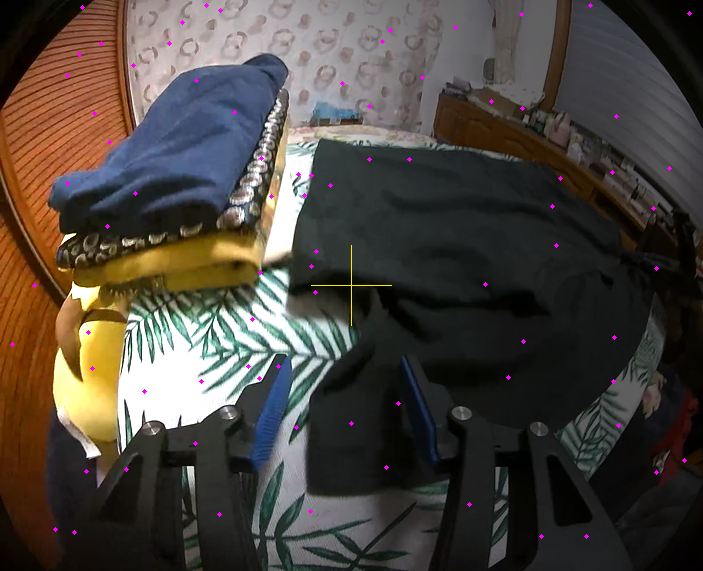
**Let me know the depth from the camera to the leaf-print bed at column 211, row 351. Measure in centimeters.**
13.8cm

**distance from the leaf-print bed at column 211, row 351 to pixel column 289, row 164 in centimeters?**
24.0cm

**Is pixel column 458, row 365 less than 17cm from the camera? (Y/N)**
Y

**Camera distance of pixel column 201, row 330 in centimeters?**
14.5cm

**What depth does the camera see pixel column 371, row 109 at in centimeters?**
170.9cm

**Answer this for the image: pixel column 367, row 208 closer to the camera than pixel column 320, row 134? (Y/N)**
Y

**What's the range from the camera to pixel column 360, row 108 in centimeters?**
169.8cm

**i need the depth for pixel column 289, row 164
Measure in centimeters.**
28.9cm

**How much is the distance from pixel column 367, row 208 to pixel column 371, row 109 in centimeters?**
202.9cm

